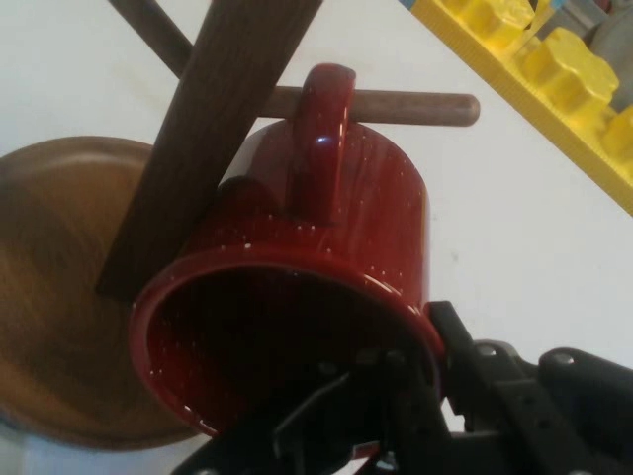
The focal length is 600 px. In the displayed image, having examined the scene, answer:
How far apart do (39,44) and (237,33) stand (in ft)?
0.753

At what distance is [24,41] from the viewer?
0.326 metres

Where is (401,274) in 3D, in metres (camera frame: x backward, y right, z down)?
(-0.153, 0.021, 0.010)

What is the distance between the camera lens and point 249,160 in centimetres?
18.9

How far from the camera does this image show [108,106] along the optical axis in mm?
328

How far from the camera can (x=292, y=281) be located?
22.8 cm

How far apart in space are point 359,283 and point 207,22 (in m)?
0.076

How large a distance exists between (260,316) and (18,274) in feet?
0.328

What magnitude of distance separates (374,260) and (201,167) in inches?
2.65

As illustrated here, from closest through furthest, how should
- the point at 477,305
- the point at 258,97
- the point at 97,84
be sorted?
the point at 258,97, the point at 97,84, the point at 477,305

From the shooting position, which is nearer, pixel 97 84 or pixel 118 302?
pixel 118 302

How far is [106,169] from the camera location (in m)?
0.287

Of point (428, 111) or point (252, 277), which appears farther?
point (252, 277)

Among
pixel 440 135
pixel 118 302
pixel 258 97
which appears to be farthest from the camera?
pixel 440 135

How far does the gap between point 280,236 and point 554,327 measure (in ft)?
1.044

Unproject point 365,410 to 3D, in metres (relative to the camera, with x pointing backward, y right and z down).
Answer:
(-0.140, 0.011, 0.040)

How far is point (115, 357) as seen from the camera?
241 mm

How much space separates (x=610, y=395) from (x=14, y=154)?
0.247 metres

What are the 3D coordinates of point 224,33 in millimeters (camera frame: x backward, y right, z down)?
(-150, -23, -51)

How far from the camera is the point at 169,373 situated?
18.3 cm

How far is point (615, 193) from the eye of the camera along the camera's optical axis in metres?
0.819

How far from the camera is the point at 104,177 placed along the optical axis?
0.284m

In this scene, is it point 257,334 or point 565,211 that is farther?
point 565,211
